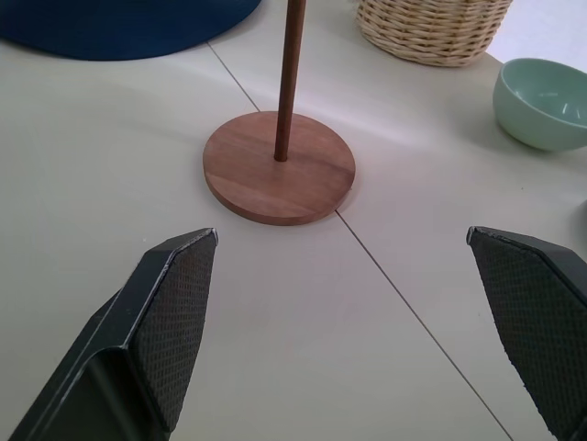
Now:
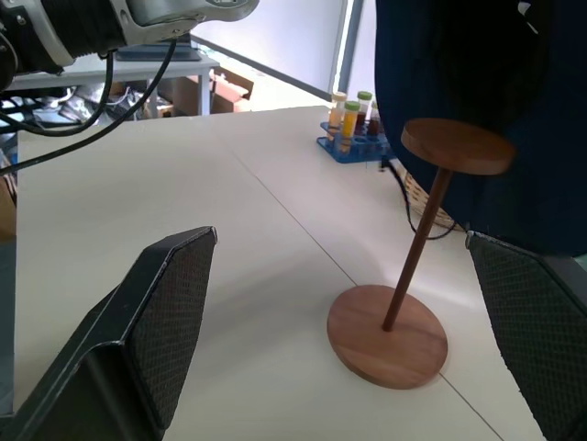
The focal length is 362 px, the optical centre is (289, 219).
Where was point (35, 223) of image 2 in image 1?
out of view
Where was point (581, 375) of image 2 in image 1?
on the gripper
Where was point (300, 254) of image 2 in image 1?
[197, 77]
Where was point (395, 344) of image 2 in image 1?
[285, 176]
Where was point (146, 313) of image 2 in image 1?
on the gripper
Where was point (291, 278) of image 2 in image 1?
[174, 101]
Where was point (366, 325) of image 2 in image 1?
[254, 154]
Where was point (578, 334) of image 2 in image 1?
on the gripper
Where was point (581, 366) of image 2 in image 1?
on the gripper
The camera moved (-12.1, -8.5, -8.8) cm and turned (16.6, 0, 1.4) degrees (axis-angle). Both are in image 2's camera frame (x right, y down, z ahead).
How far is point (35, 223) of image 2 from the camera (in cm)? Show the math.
Same point in image 1: out of view, so can't triangulate
Estimated depth ≈ 50.1 cm
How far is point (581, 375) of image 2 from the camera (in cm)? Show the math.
Same point in image 1: it moves with the camera, so can't triangulate
Estimated depth ≈ 6.2 cm
